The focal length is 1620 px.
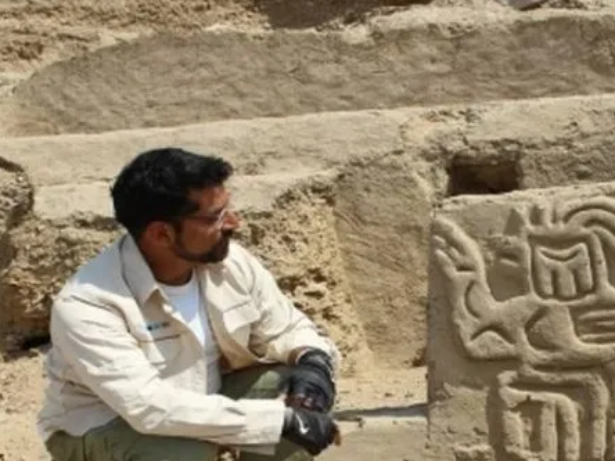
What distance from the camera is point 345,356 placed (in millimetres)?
6804

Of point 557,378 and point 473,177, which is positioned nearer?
point 557,378

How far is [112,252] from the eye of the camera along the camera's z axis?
4.43 m

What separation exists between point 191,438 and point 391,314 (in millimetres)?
2809

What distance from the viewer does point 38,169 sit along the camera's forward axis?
24.4ft

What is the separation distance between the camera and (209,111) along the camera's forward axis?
8.53m

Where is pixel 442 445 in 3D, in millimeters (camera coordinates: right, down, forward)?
(408, 649, 4909)

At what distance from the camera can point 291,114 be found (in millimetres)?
8391

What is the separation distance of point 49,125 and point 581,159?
3007 mm

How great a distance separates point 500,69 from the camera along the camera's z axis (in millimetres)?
8179

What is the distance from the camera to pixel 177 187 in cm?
428

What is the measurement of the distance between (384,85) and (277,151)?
124 centimetres

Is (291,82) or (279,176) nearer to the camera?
(279,176)

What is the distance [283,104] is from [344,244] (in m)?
1.63

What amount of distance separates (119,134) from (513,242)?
325 cm

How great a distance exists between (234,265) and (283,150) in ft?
9.17

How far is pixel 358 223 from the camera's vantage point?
7003 mm

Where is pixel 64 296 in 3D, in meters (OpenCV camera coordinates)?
(-0.65, 0.18, 4.32)

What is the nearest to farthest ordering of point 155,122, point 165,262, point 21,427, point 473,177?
point 165,262
point 21,427
point 473,177
point 155,122

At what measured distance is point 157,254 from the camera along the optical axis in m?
4.39

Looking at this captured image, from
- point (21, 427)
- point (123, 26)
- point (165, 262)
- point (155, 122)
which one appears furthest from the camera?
point (123, 26)

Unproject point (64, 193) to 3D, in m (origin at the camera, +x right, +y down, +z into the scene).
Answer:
(-1.08, -0.17, 7.16)

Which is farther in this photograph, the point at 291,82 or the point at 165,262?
the point at 291,82
